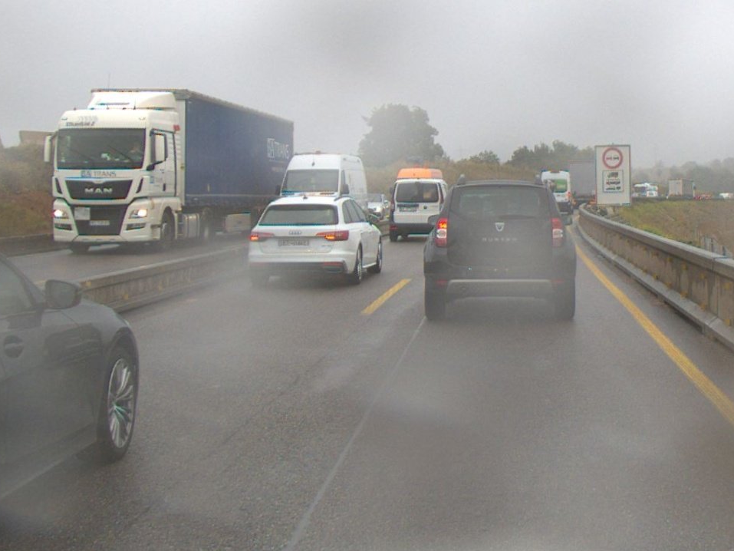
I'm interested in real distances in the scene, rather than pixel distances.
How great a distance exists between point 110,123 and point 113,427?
25.9 metres

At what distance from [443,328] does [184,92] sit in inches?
864

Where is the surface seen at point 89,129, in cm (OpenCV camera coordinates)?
(-697, -355, 3231)

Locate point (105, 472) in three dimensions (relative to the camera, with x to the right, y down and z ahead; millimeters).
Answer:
(-1429, 1032, 7165)

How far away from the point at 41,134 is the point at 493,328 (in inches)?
2178

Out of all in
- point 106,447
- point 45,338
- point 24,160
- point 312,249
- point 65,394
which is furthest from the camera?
point 24,160

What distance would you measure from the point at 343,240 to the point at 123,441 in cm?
1230

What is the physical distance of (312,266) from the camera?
19551 mm

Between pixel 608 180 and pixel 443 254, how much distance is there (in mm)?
29234

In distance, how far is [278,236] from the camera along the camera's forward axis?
773 inches

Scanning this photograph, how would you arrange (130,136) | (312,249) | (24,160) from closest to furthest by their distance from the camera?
1. (312,249)
2. (130,136)
3. (24,160)

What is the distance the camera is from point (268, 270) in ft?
64.5

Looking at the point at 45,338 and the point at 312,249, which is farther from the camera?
the point at 312,249

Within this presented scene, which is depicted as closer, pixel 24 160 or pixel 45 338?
pixel 45 338

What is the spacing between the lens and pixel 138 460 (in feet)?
24.4

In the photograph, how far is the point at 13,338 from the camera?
5.90 m

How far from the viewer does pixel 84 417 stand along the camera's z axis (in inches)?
277

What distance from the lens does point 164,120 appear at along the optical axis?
106 ft

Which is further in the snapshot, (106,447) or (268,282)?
(268,282)

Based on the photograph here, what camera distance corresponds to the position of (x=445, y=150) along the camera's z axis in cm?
1393

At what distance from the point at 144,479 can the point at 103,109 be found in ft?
87.1

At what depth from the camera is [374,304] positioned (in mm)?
16920

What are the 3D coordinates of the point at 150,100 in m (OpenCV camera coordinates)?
(-5.67, -4.42, 33.47)
